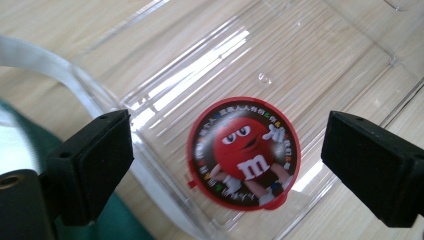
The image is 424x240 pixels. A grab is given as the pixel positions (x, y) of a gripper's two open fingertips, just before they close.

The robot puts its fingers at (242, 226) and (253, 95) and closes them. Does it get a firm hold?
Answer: Yes

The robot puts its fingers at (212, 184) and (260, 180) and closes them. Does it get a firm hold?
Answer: No

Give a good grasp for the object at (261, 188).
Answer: [[202, 106], [278, 217]]

